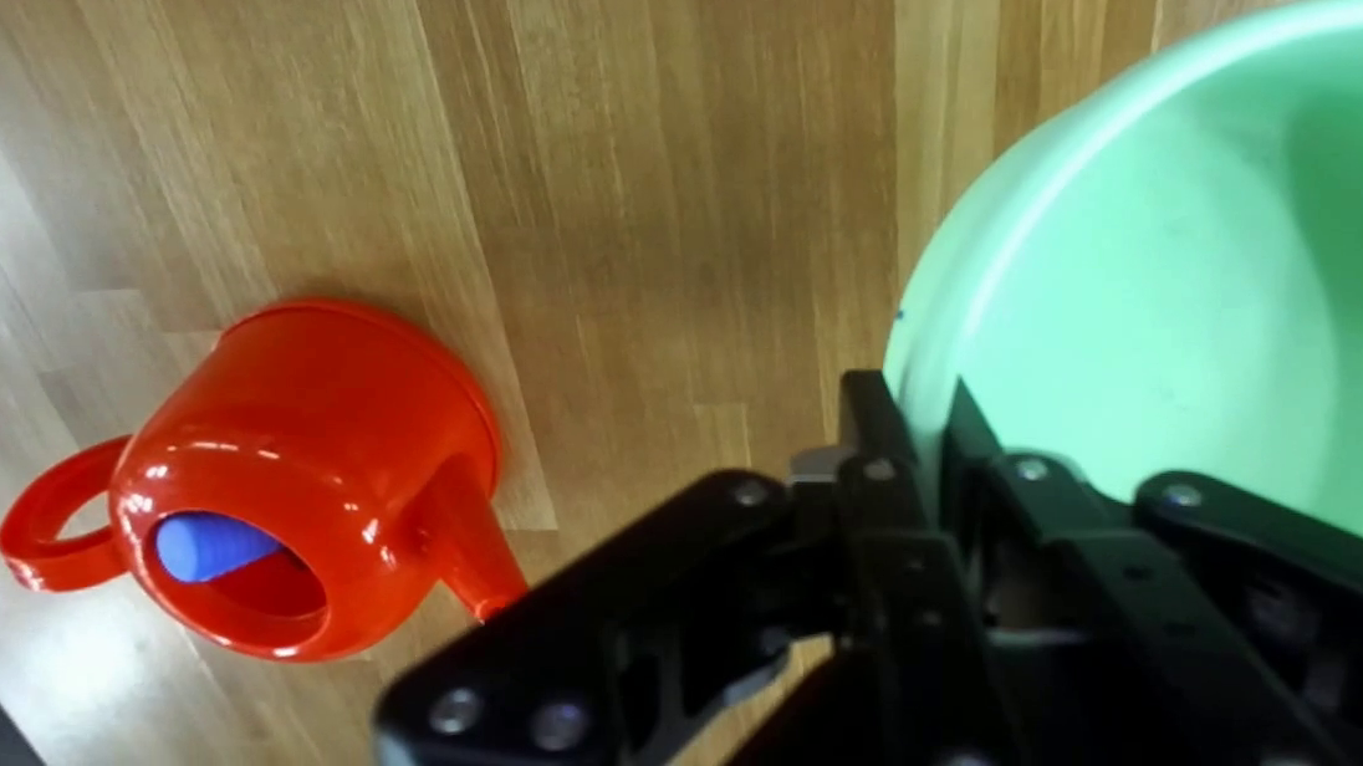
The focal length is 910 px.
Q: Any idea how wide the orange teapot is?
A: 10.2 cm
